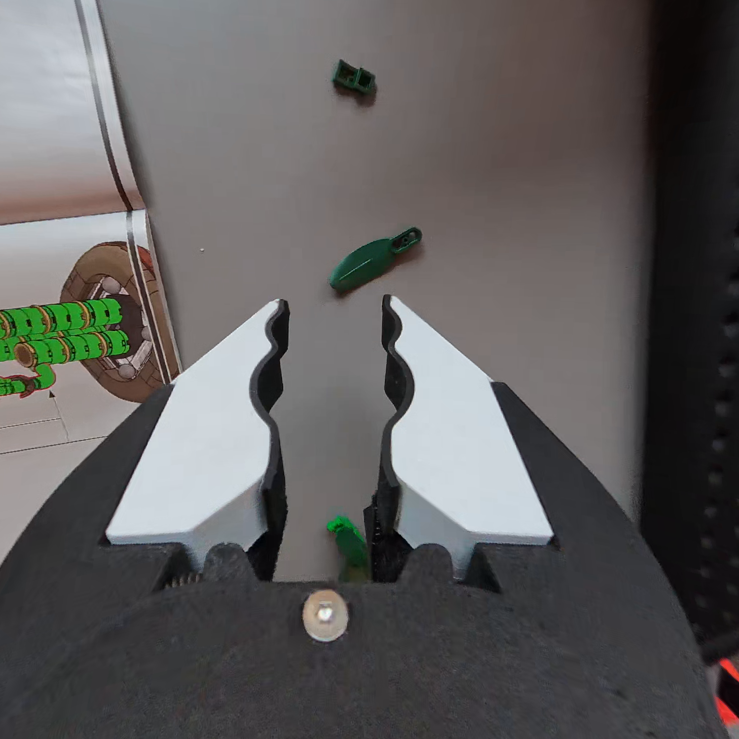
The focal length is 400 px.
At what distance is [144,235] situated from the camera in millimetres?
153

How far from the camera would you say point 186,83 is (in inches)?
5.72

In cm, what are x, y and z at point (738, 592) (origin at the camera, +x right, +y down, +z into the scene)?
(22.5, 13.5, 27.9)

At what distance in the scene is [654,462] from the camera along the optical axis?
246 millimetres

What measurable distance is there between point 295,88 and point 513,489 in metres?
0.17

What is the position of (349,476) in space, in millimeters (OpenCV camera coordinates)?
(-13, 56, 217)

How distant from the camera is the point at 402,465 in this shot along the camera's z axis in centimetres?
7.7

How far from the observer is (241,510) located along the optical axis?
6.9cm

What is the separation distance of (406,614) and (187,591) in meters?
0.03

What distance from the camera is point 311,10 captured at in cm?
14.8

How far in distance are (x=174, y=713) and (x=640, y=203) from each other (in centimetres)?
25.6

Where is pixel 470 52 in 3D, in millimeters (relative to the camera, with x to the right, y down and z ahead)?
(43, -139, 167)

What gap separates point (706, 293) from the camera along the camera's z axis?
206mm

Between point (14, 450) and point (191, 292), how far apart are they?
0.11m

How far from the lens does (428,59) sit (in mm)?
164

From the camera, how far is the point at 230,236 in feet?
0.55

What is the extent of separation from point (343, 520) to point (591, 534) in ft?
0.55

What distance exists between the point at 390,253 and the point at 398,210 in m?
0.02
